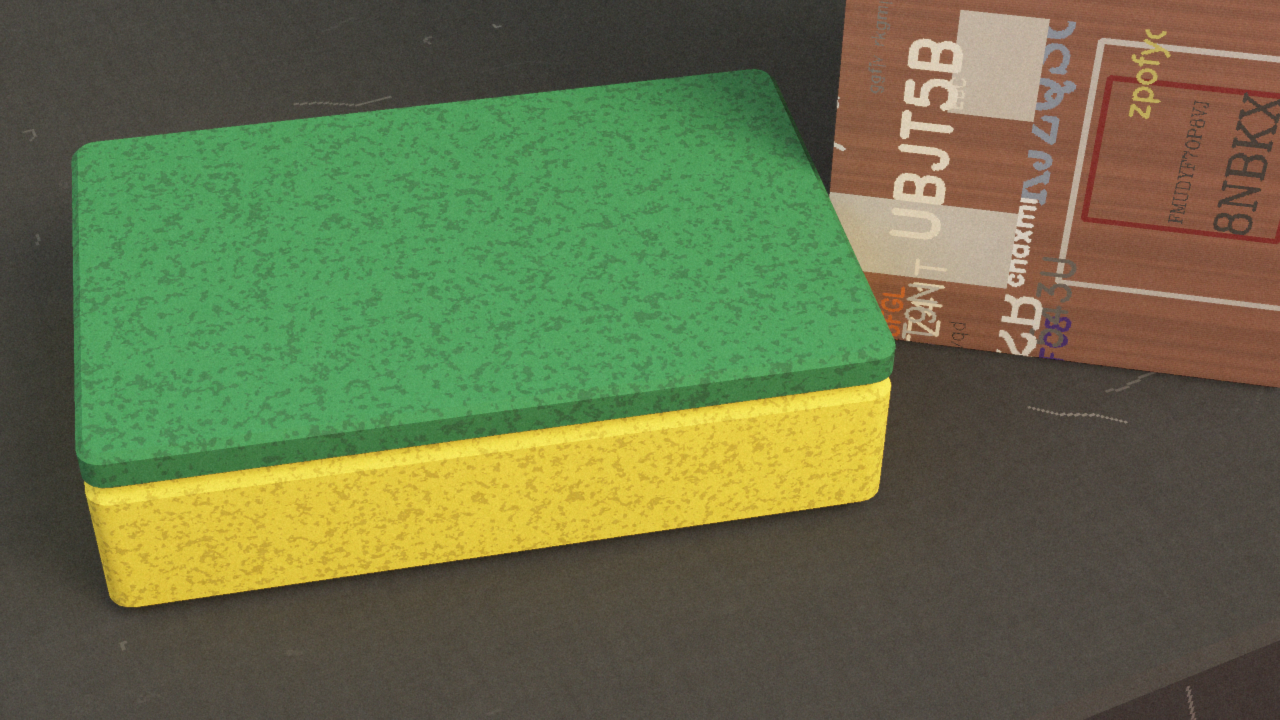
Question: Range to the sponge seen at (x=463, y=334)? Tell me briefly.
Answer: Maybe 0.27 m.

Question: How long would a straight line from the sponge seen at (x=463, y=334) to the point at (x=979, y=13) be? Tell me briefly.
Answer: About 0.08 m.

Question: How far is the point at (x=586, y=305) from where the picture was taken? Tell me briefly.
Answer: Depth: 0.28 m.

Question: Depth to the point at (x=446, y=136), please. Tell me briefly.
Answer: About 0.31 m from the camera.

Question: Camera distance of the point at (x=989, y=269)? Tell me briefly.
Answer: Close to 0.30 m.

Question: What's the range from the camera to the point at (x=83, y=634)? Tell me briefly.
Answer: 0.27 m or so.

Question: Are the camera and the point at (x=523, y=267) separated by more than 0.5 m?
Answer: No.

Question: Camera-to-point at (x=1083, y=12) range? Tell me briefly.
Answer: About 0.27 m from the camera.

